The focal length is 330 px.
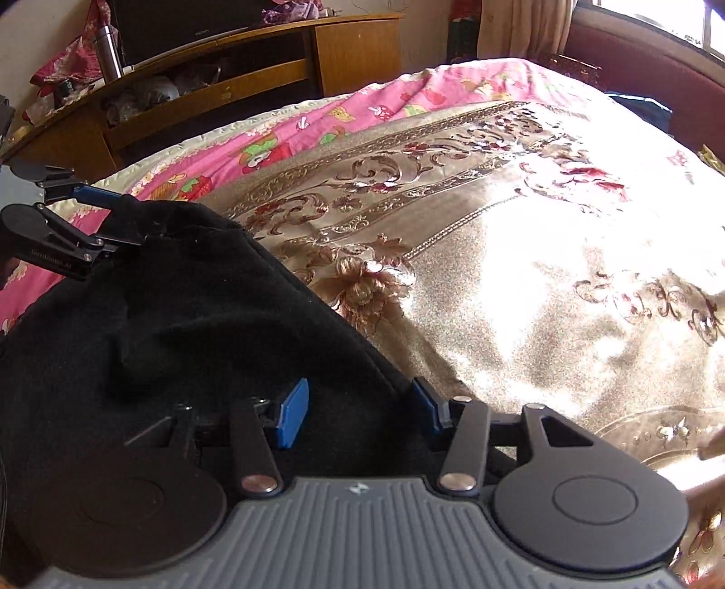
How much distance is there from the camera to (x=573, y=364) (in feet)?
0.52

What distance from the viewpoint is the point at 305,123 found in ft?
1.40

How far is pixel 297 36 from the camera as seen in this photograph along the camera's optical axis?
2.522 feet

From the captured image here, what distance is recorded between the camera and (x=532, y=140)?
1.141 ft

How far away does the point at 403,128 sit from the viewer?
14.73 inches

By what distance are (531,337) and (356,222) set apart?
0.15 m

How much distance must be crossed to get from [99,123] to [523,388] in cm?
103.5

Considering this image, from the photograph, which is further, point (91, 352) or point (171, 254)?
point (171, 254)

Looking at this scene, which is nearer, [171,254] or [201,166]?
[171,254]

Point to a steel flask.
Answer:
(108, 52)

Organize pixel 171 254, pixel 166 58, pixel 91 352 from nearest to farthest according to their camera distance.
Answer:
1. pixel 91 352
2. pixel 171 254
3. pixel 166 58

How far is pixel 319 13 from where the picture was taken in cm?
80.9

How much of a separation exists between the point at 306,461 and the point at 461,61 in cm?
221.4

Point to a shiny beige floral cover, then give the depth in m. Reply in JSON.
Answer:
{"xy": [520, 253], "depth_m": 0.215}

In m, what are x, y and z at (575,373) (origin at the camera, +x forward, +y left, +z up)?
(0.154, -0.118, -0.039)

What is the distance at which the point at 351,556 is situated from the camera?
0.129 ft

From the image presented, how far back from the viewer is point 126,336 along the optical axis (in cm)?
16.2

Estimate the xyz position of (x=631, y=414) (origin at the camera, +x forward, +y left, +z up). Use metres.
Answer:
(0.133, -0.150, -0.062)

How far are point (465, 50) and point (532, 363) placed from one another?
7.082ft
